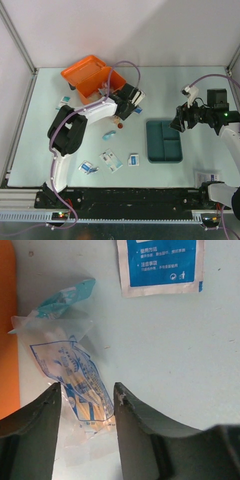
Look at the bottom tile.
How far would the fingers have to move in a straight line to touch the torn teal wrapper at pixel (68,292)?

6.6 centimeters

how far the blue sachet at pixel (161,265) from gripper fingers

9.0 centimeters

